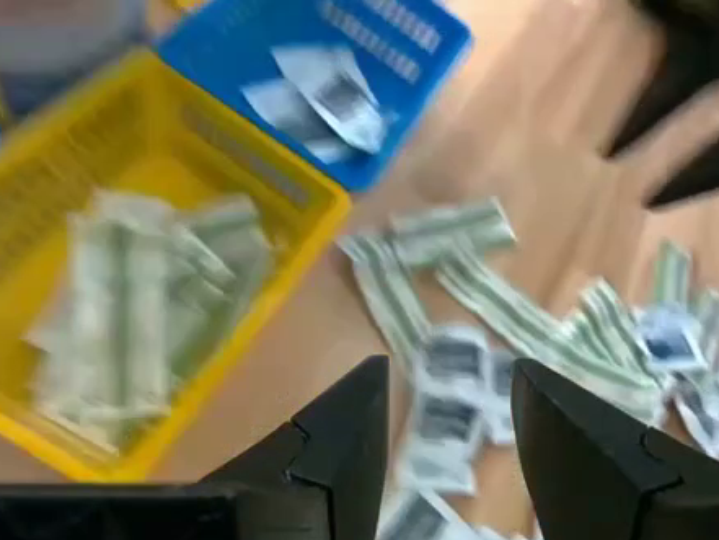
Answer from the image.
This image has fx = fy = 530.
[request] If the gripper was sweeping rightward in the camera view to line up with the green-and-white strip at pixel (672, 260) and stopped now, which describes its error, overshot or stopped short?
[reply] stopped short
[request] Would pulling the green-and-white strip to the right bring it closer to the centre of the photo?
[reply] no
